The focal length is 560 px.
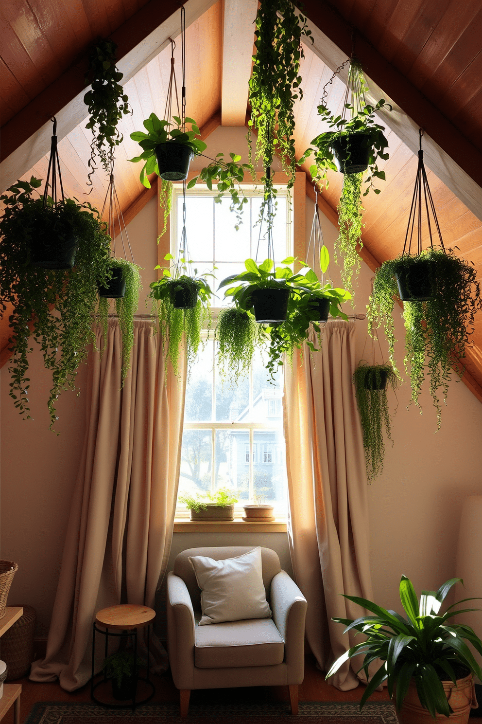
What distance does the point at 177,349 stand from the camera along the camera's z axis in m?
3.18

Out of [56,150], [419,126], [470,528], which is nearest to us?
[56,150]

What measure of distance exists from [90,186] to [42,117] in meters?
1.38

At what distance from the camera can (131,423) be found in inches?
155

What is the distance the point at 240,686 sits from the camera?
10.4 feet

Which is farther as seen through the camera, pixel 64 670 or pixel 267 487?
pixel 267 487

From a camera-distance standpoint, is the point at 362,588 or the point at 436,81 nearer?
the point at 436,81

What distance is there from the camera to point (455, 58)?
2.09 metres

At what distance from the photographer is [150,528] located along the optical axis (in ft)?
12.8

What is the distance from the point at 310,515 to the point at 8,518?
7.12 ft

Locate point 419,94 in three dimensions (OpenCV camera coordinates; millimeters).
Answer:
(759, -1138, 2385)

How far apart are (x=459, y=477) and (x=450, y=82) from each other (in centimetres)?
286

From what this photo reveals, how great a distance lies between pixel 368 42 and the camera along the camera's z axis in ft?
7.94

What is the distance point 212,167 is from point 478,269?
1.74m

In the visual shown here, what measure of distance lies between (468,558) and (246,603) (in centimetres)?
152

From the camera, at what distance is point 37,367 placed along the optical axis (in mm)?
4113

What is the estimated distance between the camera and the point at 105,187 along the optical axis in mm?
3746

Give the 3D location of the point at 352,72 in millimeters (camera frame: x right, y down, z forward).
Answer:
(481, -1254, 2426)

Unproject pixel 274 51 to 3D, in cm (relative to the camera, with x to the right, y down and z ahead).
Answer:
(12, -113, 203)

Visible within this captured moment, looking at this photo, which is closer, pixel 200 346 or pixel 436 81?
pixel 436 81

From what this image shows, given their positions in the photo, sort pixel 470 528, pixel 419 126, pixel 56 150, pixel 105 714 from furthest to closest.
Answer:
pixel 470 528
pixel 105 714
pixel 419 126
pixel 56 150

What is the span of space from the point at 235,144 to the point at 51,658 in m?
3.90

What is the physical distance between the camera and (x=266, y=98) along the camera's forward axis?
209 centimetres
